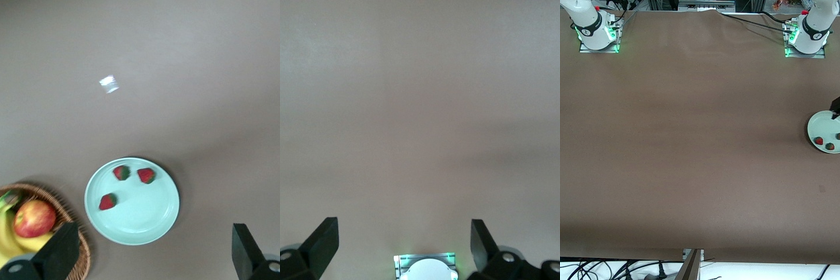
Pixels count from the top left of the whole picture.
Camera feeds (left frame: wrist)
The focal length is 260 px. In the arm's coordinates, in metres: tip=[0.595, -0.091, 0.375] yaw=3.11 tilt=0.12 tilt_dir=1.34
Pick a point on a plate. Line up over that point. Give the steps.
Plate: at (150, 215)
Where the gripper would land: (171, 122)
Offset right in the image ~ -0.052 m
Offset up in the image ~ -0.203 m
Image right, in the arm's axes = (cos(yaw), sin(yaw)) = (cos(3.11), sin(3.11)) = (-1.000, 0.032)
Image up, in the arm's axes = (-sin(yaw), cos(yaw)) = (-0.032, -1.000)
Move = offset right * image right + offset up * image up = -0.052 * (-1.000, 0.032) + (-0.203) * (-0.032, -1.000) = (0.058, 0.201) m
Goal = tip + move = (0.595, -0.091) + (0.058, 0.201) = (0.653, 0.110) m
Length of the move = sqrt(0.058**2 + 0.201**2) = 0.209 m
Lined up before the move (within 0.02 m)? 0.209 >= 0.02, so no
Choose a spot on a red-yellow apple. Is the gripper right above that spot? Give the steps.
Red-yellow apple: at (35, 217)
Where the gripper would land: (171, 122)
Offset right in the image ~ -0.272 m
Offset up in the image ~ -0.175 m
Image right, in the arm's axes = (cos(yaw), sin(yaw)) = (cos(3.11), sin(3.11)) = (-1.000, 0.032)
Image up, in the arm's axes = (-sin(yaw), cos(yaw)) = (-0.032, -1.000)
Move = offset right * image right + offset up * image up = -0.272 * (-1.000, 0.032) + (-0.175) * (-0.032, -1.000) = (0.278, 0.166) m
Goal = tip + move = (0.595, -0.091) + (0.278, 0.166) = (0.873, 0.075) m
Length of the move = sqrt(0.278**2 + 0.166**2) = 0.324 m
Lined up (within 0.02 m)? 0.324 >= 0.02, so no
